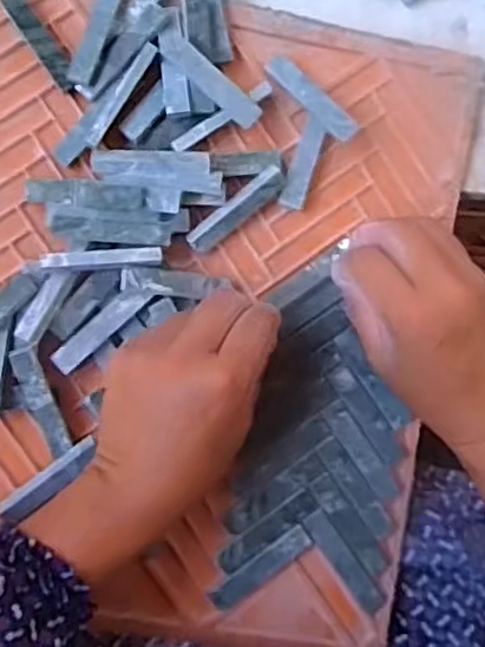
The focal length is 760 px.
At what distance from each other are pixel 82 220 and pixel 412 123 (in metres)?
0.198

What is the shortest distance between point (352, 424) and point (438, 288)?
10.8 cm

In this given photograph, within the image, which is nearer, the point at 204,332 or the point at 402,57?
the point at 204,332

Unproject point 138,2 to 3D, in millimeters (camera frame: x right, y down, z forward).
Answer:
(-57, -176, 405)

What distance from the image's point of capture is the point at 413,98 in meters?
0.442

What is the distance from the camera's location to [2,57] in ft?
1.324

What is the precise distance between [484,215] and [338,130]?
0.994 feet

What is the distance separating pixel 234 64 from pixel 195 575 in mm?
287

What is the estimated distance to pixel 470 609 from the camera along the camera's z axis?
18.12 inches

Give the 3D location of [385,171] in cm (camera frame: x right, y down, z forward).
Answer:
(8.2, -8.8, 44.3)

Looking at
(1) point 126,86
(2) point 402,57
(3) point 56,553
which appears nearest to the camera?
(3) point 56,553

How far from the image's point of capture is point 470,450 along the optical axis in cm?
38.6

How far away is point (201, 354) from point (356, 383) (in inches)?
4.63

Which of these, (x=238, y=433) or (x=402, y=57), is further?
(x=402, y=57)

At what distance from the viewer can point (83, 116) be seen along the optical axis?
0.409 meters

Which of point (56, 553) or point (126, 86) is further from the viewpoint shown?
point (126, 86)

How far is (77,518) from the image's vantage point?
36.7 centimetres

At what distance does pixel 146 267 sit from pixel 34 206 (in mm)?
73

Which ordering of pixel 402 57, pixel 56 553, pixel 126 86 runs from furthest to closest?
1. pixel 402 57
2. pixel 126 86
3. pixel 56 553

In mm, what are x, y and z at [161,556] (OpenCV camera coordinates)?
(-46, 129, 429)

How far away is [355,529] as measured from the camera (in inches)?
17.45

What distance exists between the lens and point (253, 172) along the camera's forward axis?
421mm

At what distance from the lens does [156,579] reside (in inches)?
16.92
